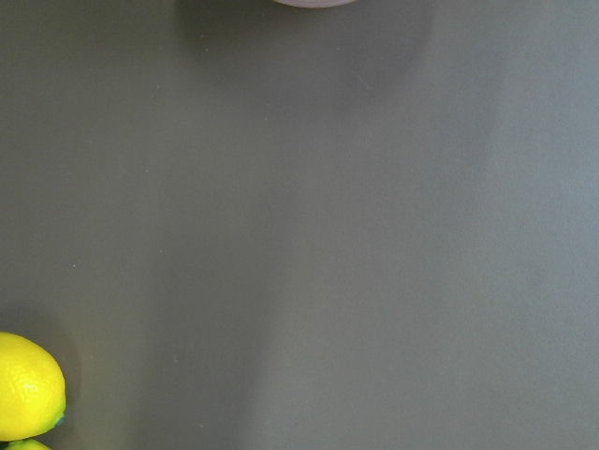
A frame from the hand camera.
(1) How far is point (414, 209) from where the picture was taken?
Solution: The camera is 0.336 meters from point (414, 209).
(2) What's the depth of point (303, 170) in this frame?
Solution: That's 0.342 meters.
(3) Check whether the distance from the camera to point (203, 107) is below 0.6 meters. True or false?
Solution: true
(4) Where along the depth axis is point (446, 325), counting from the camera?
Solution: Looks like 0.332 meters.
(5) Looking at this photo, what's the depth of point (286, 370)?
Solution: 0.338 meters, roughly.
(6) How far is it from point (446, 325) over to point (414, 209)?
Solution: Roughly 0.092 meters in a straight line.
